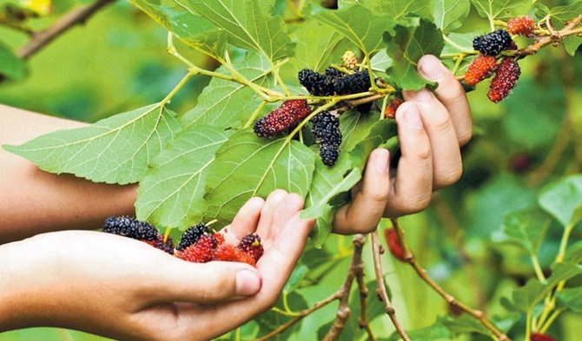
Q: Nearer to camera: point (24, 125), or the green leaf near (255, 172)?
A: green leaf near (255, 172)
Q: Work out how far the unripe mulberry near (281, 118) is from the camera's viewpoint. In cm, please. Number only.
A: 67.5
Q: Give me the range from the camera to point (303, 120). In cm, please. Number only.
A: 68.3
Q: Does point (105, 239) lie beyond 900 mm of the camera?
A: no
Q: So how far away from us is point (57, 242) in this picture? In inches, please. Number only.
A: 26.6
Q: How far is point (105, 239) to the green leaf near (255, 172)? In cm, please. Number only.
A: 8.5
